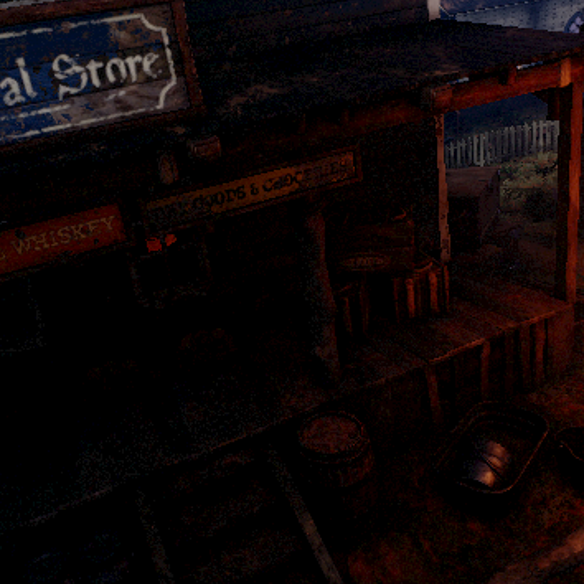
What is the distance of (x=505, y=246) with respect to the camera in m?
9.63

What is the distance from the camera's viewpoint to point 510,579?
3.51 metres

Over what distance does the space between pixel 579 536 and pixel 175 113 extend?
3929 millimetres

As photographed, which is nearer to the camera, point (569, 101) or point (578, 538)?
point (578, 538)

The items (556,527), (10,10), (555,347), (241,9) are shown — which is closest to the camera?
(10,10)

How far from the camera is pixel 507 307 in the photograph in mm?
6467

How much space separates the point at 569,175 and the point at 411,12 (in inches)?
107

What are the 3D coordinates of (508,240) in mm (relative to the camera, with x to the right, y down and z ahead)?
(3681, -938, 9662)

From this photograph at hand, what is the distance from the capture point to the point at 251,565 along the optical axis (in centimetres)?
422

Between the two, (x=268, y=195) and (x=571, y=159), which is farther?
(x=571, y=159)

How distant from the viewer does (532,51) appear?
482cm

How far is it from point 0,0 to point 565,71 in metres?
5.31

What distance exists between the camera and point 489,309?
6471 mm

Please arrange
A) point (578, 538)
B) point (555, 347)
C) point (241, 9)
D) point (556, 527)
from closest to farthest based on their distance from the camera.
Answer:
point (578, 538), point (556, 527), point (241, 9), point (555, 347)

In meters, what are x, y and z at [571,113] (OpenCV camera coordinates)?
(2.80, -1.85, 5.69)

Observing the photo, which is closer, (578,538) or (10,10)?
(10,10)

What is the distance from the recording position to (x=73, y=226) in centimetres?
364

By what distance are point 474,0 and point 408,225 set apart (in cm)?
2283

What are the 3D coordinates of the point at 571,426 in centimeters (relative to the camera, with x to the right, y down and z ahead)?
(262, 126, 547)

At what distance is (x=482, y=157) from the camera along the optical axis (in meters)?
17.6

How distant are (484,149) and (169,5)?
17.6 m

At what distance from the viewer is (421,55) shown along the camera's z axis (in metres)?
5.02

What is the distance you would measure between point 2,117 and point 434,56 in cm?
375
